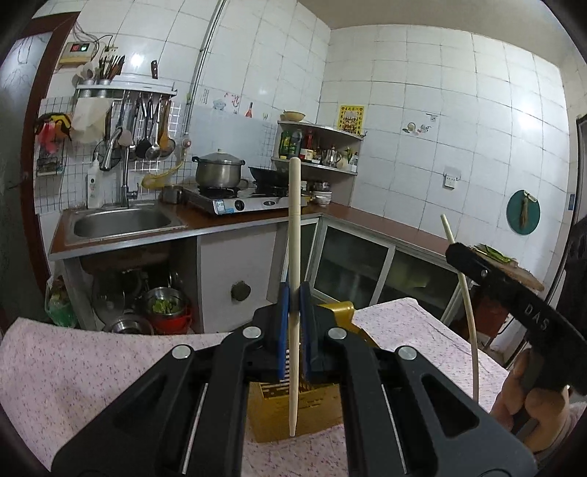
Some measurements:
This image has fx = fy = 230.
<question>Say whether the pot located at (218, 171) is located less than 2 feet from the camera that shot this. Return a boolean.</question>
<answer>false</answer>
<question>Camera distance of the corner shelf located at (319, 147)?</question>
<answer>It's 6.2 feet away.</answer>
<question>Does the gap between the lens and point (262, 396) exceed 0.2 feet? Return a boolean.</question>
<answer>true</answer>
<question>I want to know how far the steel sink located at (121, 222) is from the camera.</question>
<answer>Depth: 2.5 feet.</answer>
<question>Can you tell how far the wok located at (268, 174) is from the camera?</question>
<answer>Around 4.5 feet.</answer>
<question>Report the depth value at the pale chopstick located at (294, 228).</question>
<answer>It's 0.4 feet away.</answer>
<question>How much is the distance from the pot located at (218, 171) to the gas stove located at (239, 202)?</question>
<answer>They're about 0.6 feet apart.</answer>
